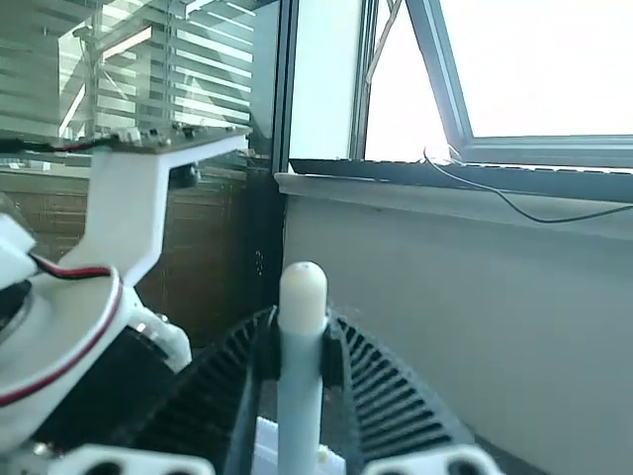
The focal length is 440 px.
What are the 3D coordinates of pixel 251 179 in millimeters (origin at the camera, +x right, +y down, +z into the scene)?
(-129, -99, 751)

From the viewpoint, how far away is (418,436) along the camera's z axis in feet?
0.272

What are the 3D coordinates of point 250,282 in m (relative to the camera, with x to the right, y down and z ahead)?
(-0.134, 0.077, 0.773)

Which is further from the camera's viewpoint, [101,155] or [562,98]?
[562,98]

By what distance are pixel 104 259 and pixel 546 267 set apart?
413 mm

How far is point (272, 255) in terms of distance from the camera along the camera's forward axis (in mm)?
782

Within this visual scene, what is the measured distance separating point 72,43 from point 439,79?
709mm

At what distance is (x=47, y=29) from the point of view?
565 millimetres

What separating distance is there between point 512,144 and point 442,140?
166 mm

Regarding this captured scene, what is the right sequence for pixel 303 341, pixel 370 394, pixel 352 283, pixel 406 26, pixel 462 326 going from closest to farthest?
pixel 370 394 < pixel 303 341 < pixel 462 326 < pixel 352 283 < pixel 406 26

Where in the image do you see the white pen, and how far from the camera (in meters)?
[302,298], 0.120 meters

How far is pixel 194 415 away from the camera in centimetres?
8.7

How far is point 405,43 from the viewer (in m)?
0.949

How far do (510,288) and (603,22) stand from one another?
54.8 cm

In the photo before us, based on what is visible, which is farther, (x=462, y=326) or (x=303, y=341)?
(x=462, y=326)

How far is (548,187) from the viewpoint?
40.1 centimetres

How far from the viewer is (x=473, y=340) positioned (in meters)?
0.501

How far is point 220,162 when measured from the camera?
0.720m
